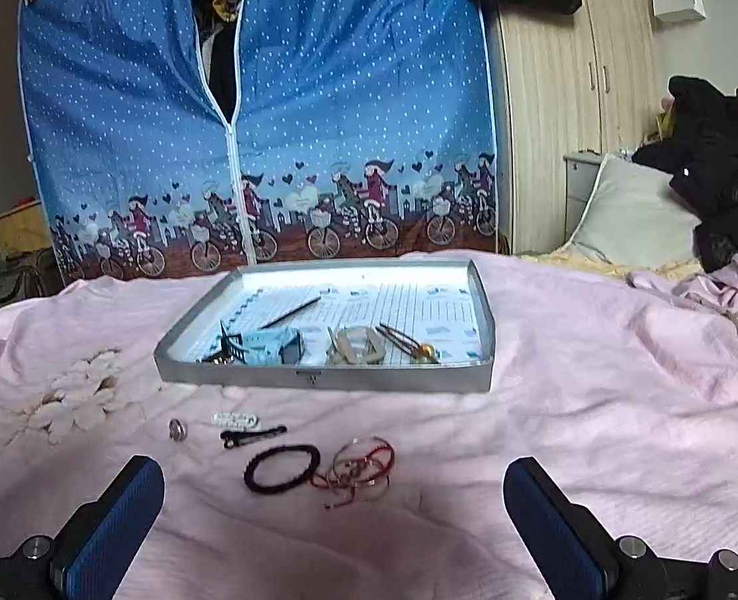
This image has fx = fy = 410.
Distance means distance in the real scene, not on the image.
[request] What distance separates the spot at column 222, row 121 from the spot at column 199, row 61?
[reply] 223 millimetres
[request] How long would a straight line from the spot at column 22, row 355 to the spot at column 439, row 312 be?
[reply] 569 millimetres
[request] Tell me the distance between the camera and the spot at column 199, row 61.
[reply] 989 millimetres
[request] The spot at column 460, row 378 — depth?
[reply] 341 millimetres
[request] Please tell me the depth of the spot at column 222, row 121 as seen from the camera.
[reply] 1036 millimetres
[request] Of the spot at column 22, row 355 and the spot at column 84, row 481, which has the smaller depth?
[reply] the spot at column 84, row 481
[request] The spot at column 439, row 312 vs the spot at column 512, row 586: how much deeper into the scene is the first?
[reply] 318 millimetres
